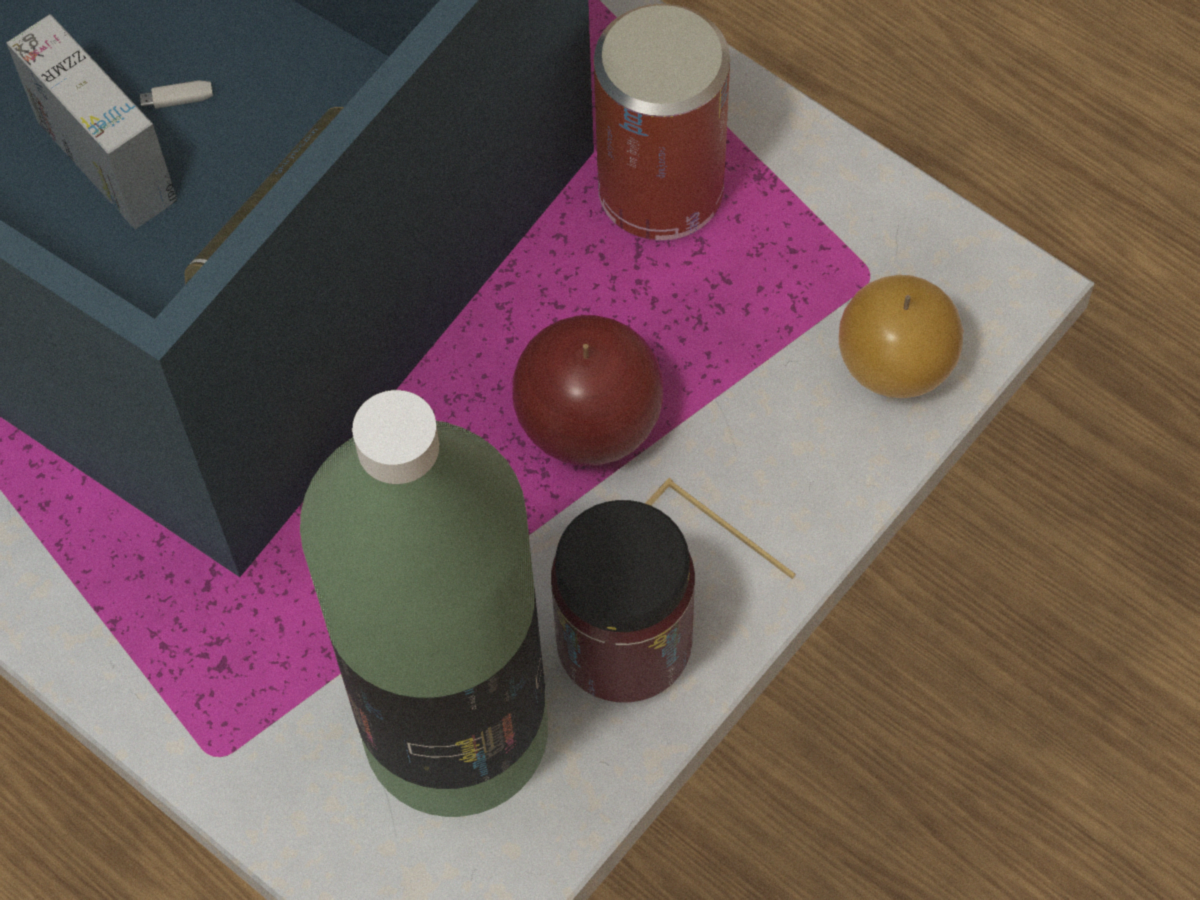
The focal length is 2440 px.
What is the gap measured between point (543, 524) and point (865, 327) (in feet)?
0.606

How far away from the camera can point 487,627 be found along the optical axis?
0.957m

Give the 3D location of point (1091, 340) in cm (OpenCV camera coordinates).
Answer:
(44.5, -9.9, 221.3)

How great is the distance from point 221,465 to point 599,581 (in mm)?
180

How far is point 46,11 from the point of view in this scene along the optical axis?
4.407 feet

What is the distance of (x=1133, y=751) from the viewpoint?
2037 mm

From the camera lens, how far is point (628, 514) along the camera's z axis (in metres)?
1.094

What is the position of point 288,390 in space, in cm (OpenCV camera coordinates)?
(-14.3, -2.7, 112.2)

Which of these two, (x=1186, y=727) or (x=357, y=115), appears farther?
(x=1186, y=727)

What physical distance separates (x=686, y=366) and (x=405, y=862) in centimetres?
29.1

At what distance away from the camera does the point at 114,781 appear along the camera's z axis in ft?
6.696

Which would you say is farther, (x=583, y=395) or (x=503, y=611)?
(x=583, y=395)

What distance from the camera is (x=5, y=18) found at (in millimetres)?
1342

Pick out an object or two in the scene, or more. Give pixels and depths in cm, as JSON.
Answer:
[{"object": "can", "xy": [661, 120], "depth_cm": 117.0}, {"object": "hex key", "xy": [720, 522], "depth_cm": 119.8}]

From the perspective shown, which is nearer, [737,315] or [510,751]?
[510,751]

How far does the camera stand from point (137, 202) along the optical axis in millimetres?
1262

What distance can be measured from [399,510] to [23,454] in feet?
1.288

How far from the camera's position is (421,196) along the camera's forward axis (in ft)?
3.722
